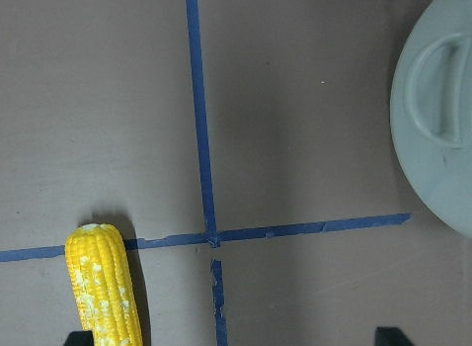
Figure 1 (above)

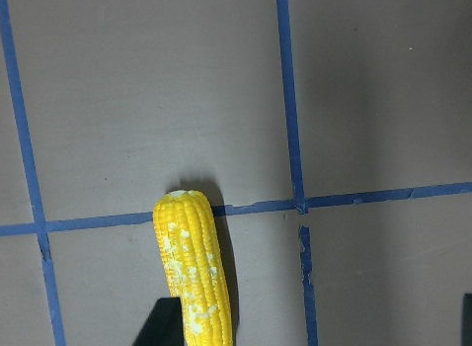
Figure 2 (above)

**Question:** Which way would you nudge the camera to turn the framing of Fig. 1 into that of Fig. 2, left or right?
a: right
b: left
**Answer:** b

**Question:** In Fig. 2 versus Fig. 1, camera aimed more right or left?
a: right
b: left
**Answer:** b

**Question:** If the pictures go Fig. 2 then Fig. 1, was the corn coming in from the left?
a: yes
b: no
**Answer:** b

